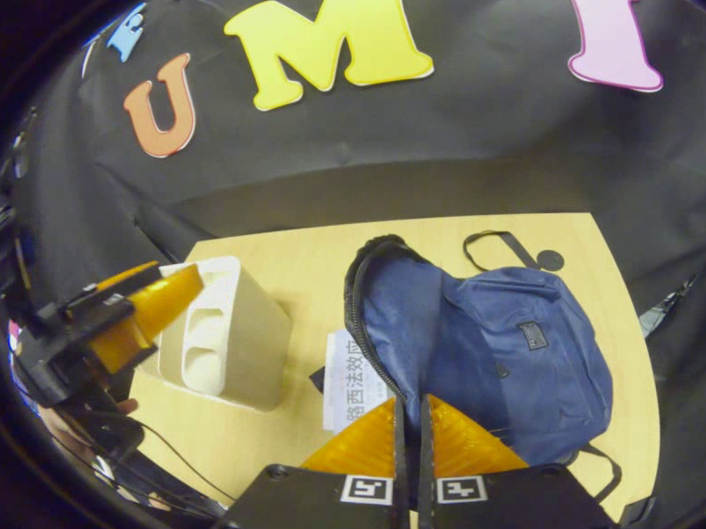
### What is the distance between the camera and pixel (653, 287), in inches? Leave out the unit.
21.8

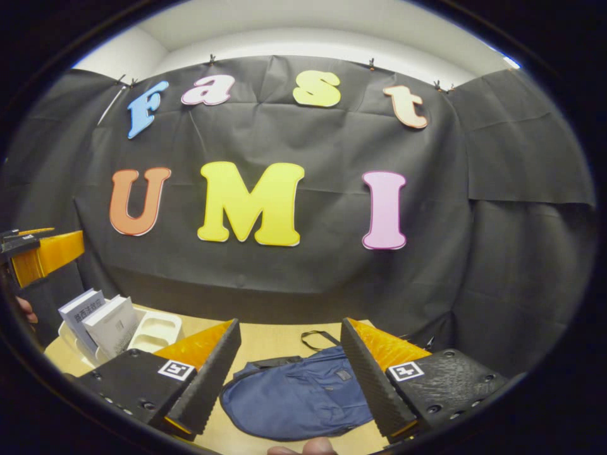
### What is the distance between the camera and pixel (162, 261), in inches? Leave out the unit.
25.6

